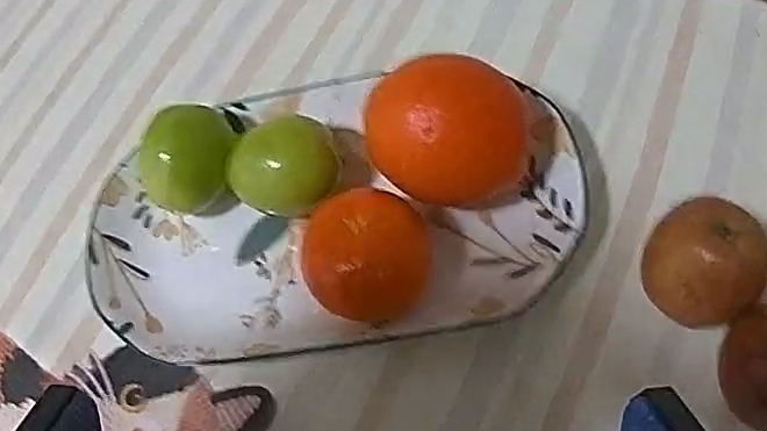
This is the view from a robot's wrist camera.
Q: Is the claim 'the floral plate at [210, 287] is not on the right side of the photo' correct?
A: yes
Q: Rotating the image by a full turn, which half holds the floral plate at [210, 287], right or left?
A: left
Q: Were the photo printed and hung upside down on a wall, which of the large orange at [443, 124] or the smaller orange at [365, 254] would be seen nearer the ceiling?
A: the smaller orange
